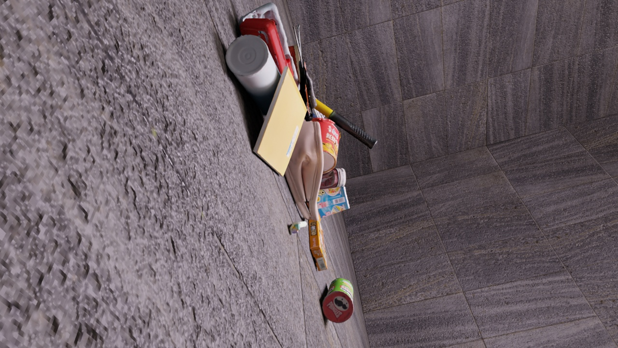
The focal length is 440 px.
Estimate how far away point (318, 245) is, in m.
1.12
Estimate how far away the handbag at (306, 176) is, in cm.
104.8
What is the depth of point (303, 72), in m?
0.95
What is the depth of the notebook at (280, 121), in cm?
77.5
